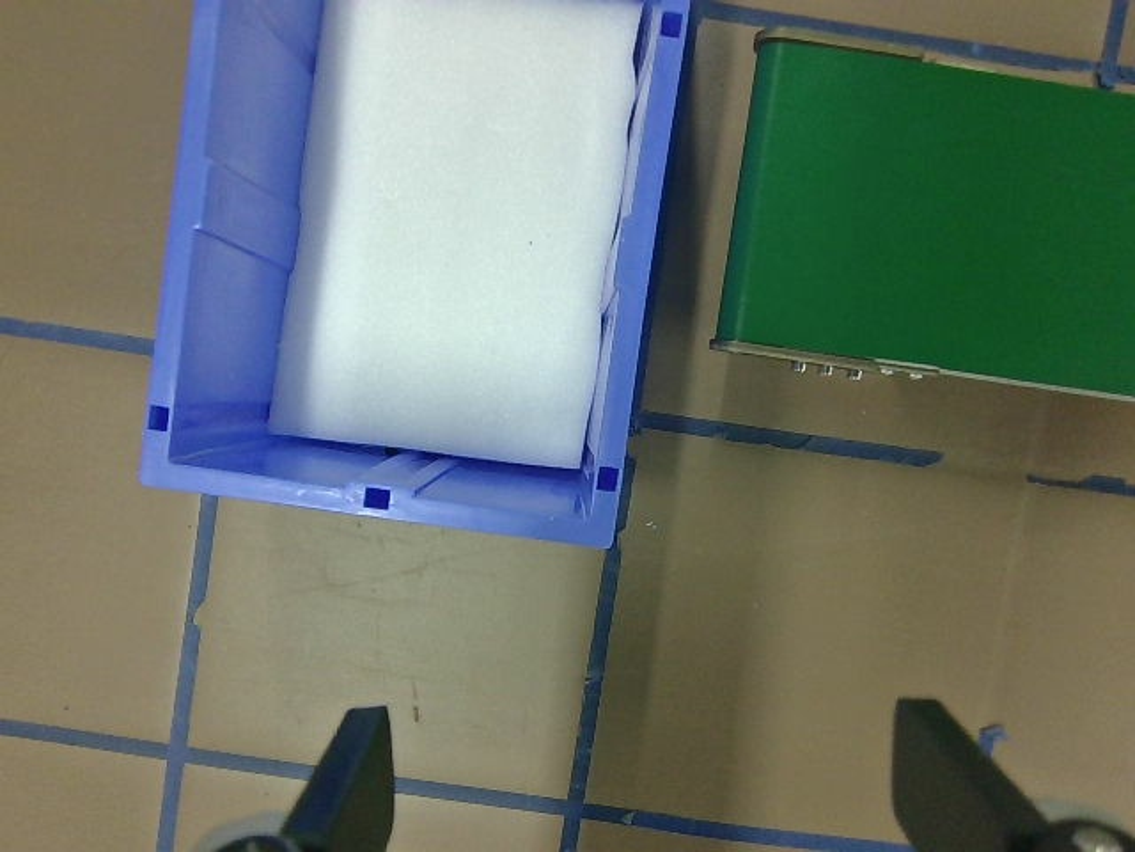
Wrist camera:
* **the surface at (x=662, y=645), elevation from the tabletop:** 0.000 metres.
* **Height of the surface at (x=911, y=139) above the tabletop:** 0.069 metres.
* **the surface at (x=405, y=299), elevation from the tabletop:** 0.031 metres.
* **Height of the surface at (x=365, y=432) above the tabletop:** 0.034 metres.
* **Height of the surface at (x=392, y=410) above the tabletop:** 0.032 metres.
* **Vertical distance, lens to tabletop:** 0.481 metres.
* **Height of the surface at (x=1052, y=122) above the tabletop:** 0.069 metres.
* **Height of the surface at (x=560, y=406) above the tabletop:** 0.031 metres.
